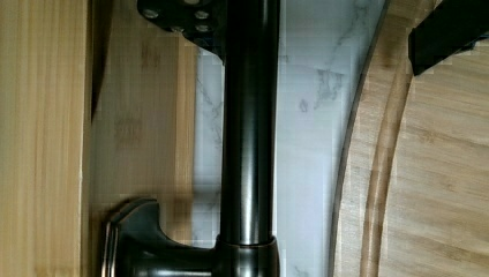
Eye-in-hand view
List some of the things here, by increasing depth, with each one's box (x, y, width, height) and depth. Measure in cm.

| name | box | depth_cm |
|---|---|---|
| black metal faucet | [101, 0, 178, 277] | 13.6 |
| round wooden cutting board | [331, 0, 158, 277] | 20.3 |

